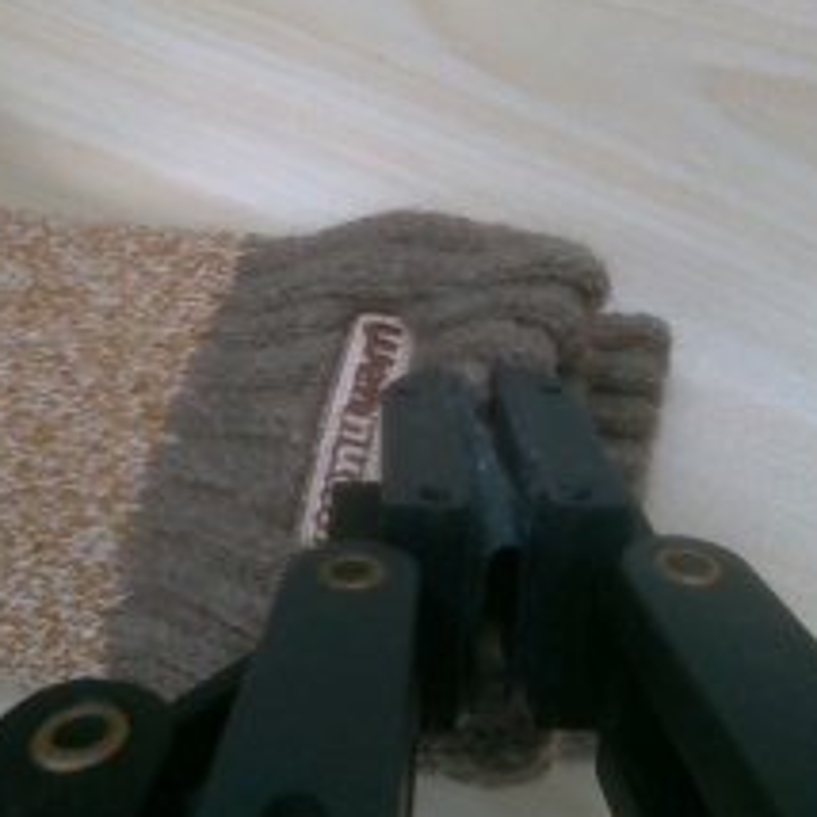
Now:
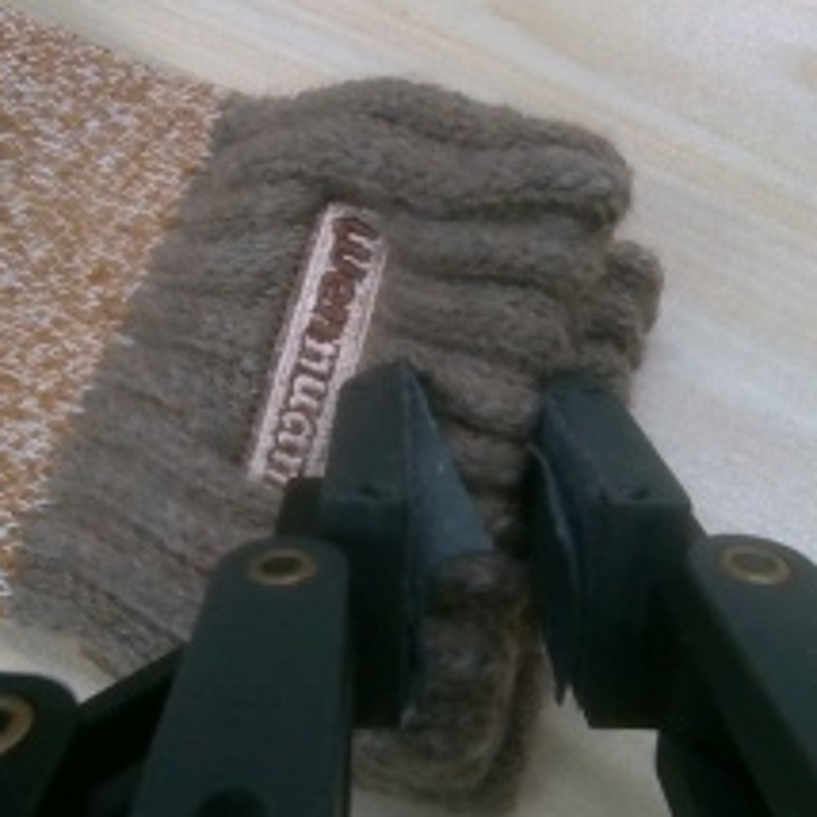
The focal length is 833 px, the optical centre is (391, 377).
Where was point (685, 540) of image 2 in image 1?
on the gripper
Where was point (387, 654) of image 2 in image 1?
on the gripper
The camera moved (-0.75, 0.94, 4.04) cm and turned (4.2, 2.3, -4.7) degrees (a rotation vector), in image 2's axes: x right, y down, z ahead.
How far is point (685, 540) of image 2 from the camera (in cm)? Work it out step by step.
In image 1: it moves with the camera, so can't triangulate
Estimated depth ≈ 7.2 cm
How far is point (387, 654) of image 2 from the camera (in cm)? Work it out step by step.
In image 1: it moves with the camera, so can't triangulate
Estimated depth ≈ 7.4 cm
